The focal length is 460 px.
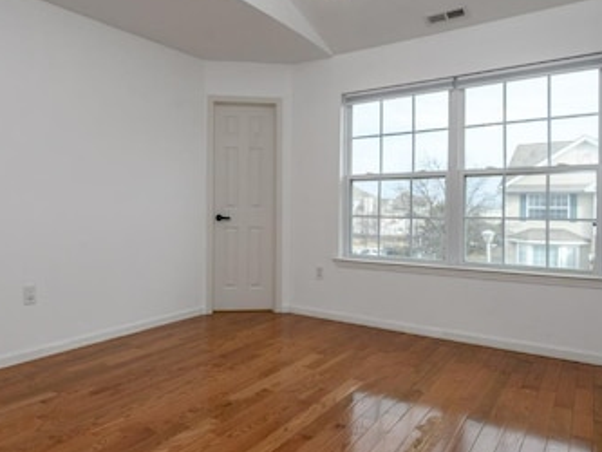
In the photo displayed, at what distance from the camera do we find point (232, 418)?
2279 millimetres

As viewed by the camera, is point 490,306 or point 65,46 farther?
point 490,306

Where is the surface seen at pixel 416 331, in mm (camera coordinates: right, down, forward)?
(919, 877, 4054)

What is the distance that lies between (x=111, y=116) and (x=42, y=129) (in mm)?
622

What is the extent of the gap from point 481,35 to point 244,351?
3033 mm

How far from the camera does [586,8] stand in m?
3.44

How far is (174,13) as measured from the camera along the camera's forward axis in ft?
10.8

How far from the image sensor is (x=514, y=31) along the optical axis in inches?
144

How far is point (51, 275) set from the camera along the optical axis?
10.0 feet

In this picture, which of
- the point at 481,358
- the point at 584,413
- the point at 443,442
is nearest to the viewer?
the point at 443,442

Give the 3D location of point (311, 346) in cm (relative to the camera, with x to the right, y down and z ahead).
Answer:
(5, 91, 356)

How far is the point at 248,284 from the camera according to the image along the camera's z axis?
4.65 m

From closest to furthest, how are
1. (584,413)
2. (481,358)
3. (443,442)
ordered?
(443,442)
(584,413)
(481,358)

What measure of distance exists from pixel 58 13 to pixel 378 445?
133 inches

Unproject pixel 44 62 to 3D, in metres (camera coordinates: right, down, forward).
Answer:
(-1.81, -1.15, 2.96)

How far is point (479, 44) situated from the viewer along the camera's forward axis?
3.79 meters

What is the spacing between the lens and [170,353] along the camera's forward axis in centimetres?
321

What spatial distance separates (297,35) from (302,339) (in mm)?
2506

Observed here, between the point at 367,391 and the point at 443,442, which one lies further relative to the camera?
the point at 367,391

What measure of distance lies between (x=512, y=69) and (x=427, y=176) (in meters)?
1.00

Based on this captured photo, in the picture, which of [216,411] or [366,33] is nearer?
[216,411]

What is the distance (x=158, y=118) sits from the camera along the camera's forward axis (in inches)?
154

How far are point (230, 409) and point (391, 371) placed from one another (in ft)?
3.89
